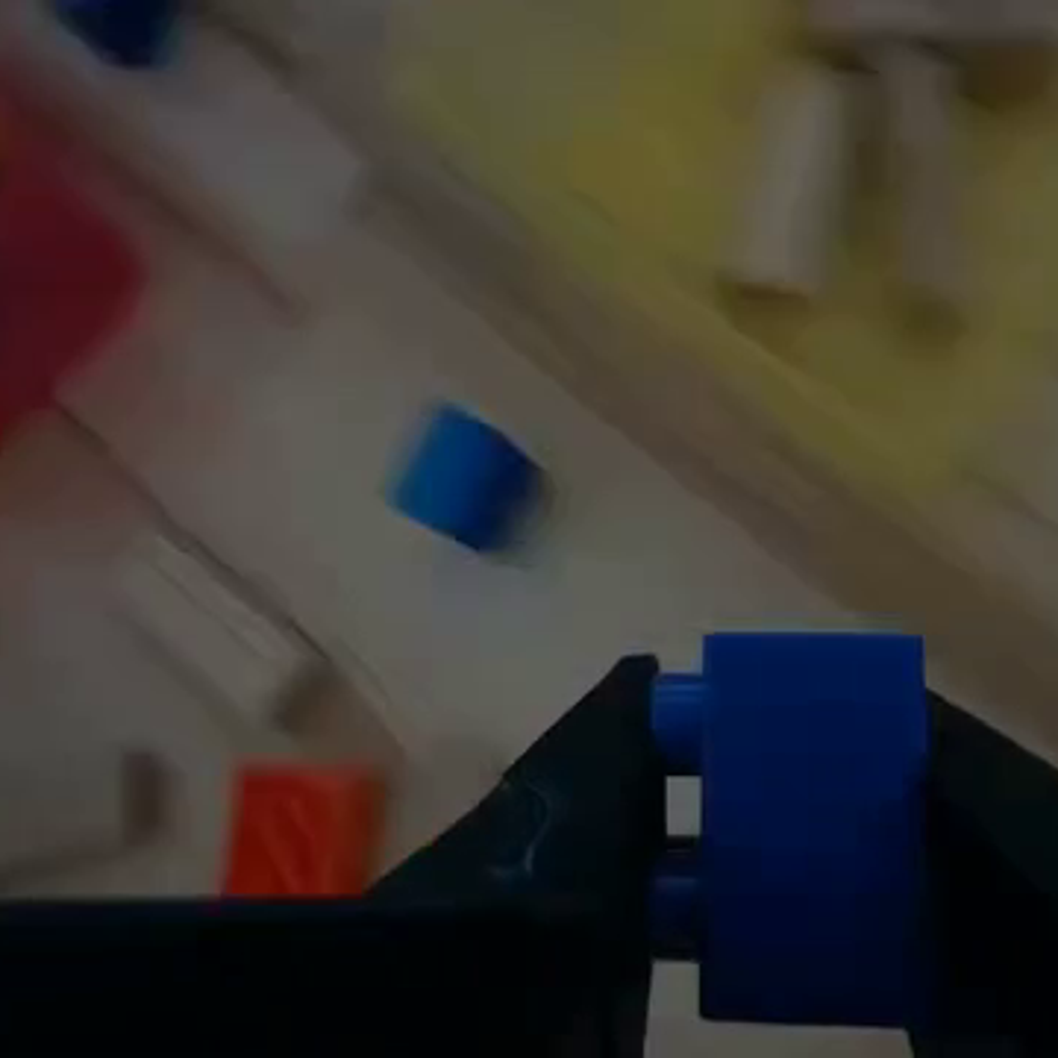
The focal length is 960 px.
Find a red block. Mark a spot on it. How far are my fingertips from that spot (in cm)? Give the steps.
Where the fingertips would meet: at (767, 694), depth ~ 10.9 cm
Red block: at (304, 839), depth ~ 25.0 cm
Ahead = object depth - fingertip depth = 25.0 - 10.9 = 14.1 cm
Right of the fingertips ~ -10.8 cm
Down from the fingertips ~ 6.2 cm
Distance = sqrt(ahead**2 + right**2 + down**2) = sqrt(14.1**2 + (-10.8)**2 + 6.2**2) = 18.8 cm
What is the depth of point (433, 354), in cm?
30.4
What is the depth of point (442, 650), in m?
0.28
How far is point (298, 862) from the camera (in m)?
0.25
